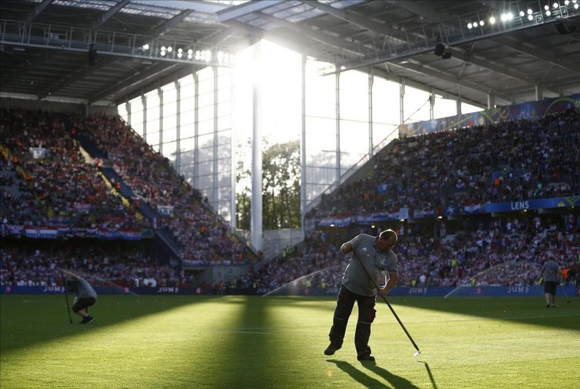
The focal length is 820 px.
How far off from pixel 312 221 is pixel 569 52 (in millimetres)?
24201

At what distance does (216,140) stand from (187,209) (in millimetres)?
7093

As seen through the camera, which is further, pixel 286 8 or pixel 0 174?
pixel 0 174

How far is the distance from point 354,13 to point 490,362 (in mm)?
47385

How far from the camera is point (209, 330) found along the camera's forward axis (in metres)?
21.8

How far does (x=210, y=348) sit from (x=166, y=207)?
5837 cm

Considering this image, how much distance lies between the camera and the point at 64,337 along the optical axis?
19.7 meters

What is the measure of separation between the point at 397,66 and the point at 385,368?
63.7 meters

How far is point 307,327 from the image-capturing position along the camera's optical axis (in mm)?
22938

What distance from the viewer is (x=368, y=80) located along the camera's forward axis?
250 feet

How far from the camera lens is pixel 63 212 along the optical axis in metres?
67.6

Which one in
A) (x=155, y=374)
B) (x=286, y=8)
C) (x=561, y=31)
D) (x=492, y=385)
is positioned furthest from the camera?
(x=286, y=8)

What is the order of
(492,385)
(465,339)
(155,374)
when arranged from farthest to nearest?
(465,339) > (155,374) > (492,385)

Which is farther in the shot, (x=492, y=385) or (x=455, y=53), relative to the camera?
(x=455, y=53)

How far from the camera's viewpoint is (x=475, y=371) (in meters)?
11.5

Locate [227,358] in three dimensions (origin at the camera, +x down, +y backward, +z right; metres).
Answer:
(2.88, -14.38, -1.10)

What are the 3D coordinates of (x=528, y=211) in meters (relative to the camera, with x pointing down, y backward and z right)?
(1.12, -55.09, 16.04)

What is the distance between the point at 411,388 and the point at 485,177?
50159 mm

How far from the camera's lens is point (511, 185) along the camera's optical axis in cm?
5591

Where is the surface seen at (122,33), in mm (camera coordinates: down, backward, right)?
(-12091, -61438, -12599)

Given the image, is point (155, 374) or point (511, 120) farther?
point (511, 120)

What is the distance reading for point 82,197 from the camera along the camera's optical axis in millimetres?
70188

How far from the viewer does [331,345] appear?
1358 centimetres
